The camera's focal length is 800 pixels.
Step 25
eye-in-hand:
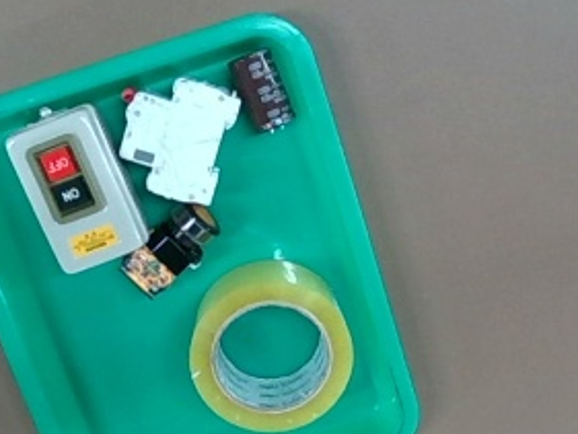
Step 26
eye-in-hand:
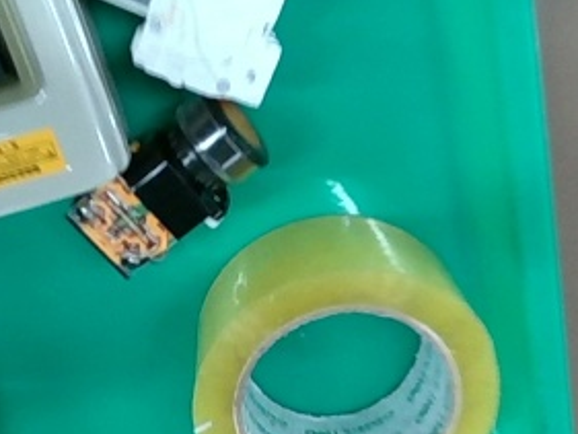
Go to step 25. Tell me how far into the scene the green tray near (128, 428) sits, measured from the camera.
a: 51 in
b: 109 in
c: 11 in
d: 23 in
d: 23 in
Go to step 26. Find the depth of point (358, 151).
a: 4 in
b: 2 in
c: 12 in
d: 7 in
c: 12 in
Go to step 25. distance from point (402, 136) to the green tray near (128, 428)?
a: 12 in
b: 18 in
a: 12 in
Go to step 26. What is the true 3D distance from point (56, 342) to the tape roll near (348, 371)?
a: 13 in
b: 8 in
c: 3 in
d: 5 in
d: 5 in
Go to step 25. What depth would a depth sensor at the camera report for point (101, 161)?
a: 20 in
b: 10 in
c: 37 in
a: 20 in
